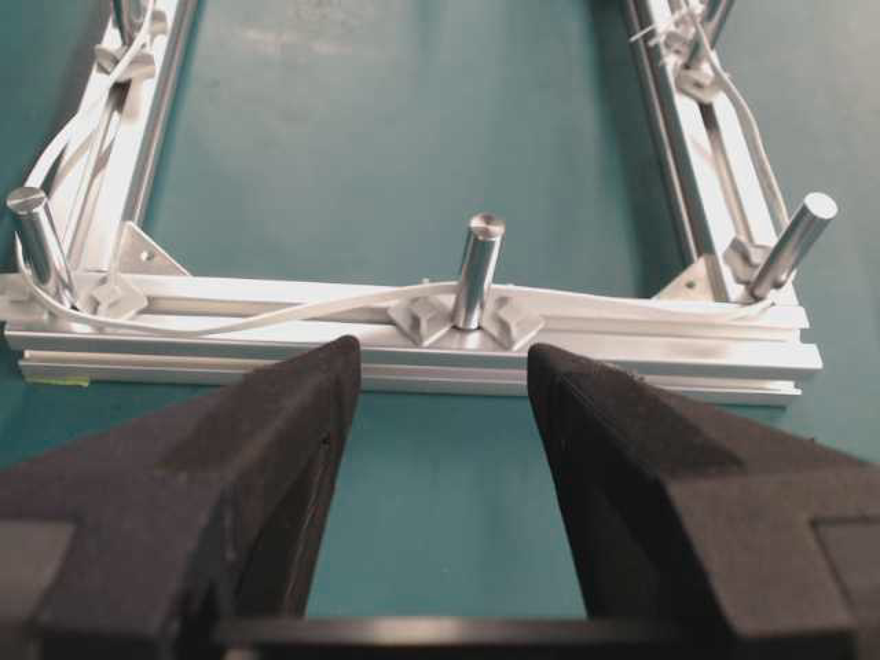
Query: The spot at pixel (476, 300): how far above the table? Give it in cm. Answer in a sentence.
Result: Measured up from the table, the spot at pixel (476, 300) is at 5cm.
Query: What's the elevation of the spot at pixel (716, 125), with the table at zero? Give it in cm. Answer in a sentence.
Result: Relative to the table, the height of the spot at pixel (716, 125) is 3cm.
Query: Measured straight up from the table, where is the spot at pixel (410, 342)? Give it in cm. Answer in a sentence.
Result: Measured up from the table, the spot at pixel (410, 342) is at 3cm.
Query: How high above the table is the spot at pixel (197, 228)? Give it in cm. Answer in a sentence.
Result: Measured up from the table, the spot at pixel (197, 228) is at 0cm.
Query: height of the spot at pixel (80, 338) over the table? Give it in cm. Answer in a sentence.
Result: Relative to the table, the height of the spot at pixel (80, 338) is 3cm.
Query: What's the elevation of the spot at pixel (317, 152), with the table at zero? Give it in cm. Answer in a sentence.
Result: Measured up from the table, the spot at pixel (317, 152) is at 0cm.
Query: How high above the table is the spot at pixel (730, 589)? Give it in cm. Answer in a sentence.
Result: Relative to the table, the height of the spot at pixel (730, 589) is 24cm.
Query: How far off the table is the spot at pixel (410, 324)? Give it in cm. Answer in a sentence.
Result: The spot at pixel (410, 324) is 3cm above the table.
